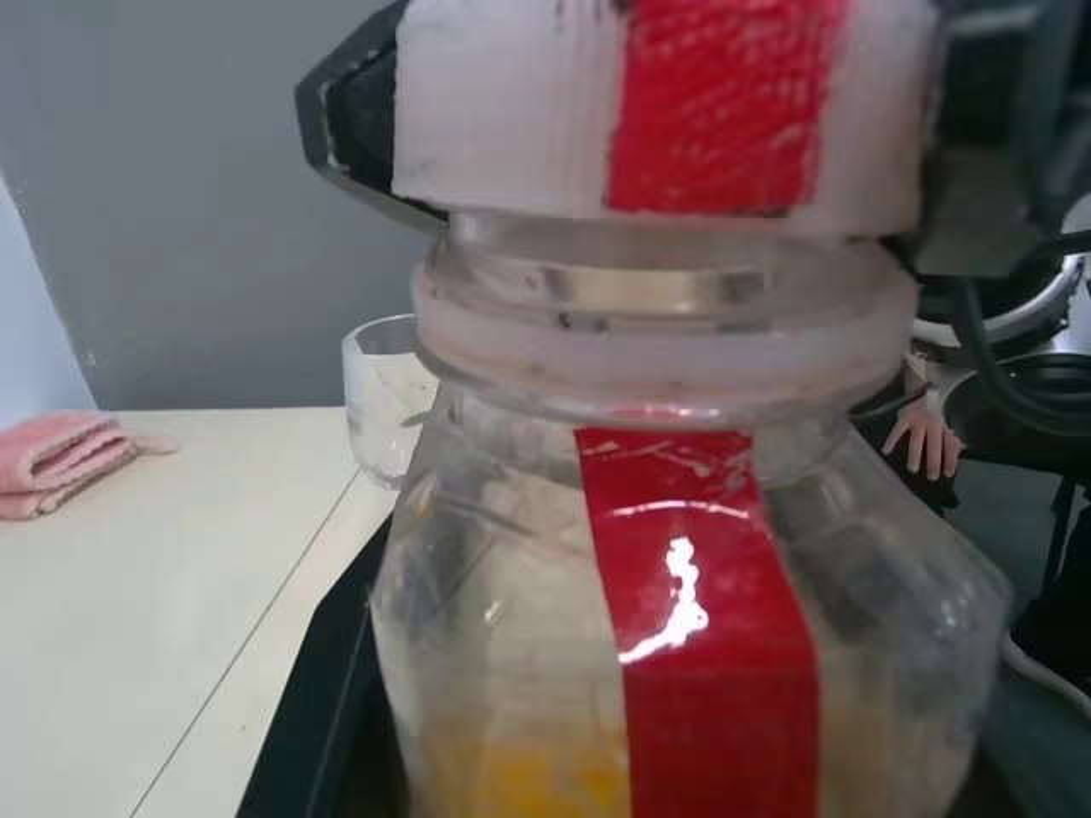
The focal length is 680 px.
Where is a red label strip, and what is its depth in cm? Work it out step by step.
Pixel: (718, 135)
Opposite edges: (623, 98), (821, 110)
Size in pixels = sqrt((821 - 623)^2 + (110 - 98)^2) = 198 px
Actual size ≈ 1.4 cm
Depth = focal length * actual size / size in pixels = 680 * 1.4 / 198 = 4.8 cm
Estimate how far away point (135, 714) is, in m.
0.330
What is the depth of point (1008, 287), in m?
0.254
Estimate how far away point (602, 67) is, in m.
0.048
